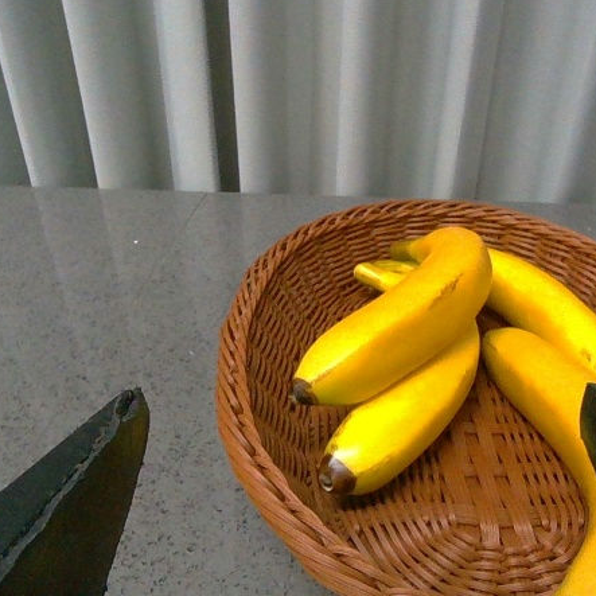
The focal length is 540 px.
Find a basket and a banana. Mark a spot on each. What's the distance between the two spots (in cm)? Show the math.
Basket: at (485, 515), depth ≈ 25.3 cm
Banana: at (382, 435), depth ≈ 25.3 cm
Difference across the image ≈ 6.2 cm
Depth difference = 25.3 − 25.3 = 0.0 cm
Distance = √(difference across the image² + depth difference²) = √(6.2² + 0.0²) = 6.2 cm
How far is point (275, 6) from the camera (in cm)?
55.4
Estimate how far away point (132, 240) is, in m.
0.523
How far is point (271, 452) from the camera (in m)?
0.240
